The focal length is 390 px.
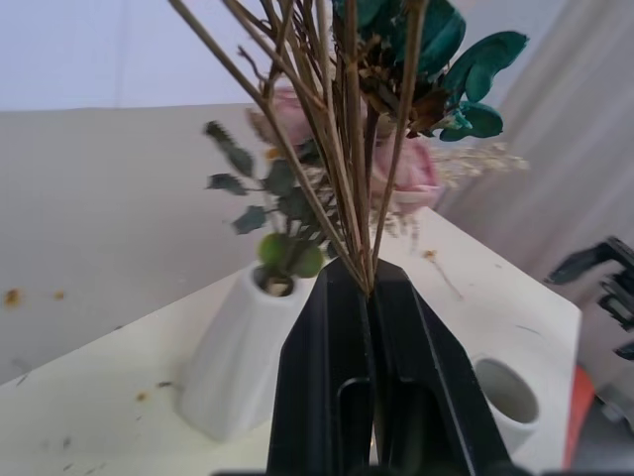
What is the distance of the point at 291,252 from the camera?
252 millimetres

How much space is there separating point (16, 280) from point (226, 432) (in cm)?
24.0

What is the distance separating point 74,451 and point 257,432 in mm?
128

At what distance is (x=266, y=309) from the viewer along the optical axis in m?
0.246

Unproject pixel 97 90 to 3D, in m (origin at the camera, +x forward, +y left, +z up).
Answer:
(0.620, 0.354, 0.243)

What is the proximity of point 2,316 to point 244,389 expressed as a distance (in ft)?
0.720

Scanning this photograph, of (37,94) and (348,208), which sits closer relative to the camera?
(348,208)

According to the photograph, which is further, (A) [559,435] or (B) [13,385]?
(A) [559,435]

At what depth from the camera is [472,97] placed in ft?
0.385

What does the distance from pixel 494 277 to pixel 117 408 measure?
0.620 m

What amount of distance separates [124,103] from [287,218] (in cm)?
57.4

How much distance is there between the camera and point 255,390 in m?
0.280

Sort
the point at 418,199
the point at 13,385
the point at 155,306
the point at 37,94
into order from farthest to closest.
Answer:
the point at 37,94 > the point at 155,306 > the point at 13,385 > the point at 418,199

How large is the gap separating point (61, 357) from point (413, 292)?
0.333m

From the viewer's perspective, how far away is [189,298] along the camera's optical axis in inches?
15.79

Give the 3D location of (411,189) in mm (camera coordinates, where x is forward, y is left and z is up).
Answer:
(204, -50, 27)

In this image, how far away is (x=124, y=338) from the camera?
1.111ft

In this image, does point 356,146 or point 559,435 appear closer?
point 356,146

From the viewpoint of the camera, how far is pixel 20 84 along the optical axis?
1.756ft

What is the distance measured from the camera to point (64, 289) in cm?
36.0

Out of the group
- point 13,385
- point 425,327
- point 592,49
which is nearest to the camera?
point 425,327

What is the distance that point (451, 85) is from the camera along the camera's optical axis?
11.6 cm

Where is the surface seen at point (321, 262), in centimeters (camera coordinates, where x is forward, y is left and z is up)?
(25.8, -0.3, -1.4)
